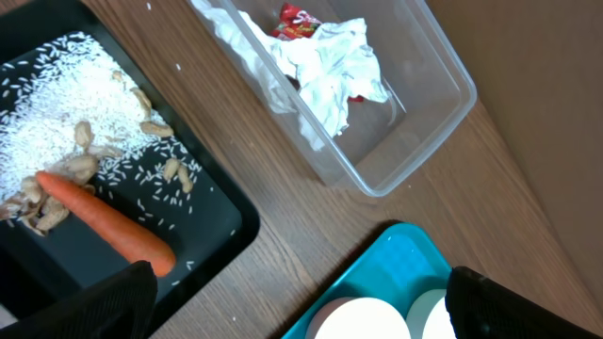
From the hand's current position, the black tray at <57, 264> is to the left.
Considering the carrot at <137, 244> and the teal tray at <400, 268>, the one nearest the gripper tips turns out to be the carrot.
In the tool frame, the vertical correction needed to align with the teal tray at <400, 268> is 212mm down.
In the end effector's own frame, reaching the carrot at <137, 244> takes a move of 143mm to the left, 101mm down and 137mm forward.
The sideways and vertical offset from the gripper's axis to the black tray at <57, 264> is 213mm to the left and 117mm down.
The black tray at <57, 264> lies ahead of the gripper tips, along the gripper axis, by 130mm.
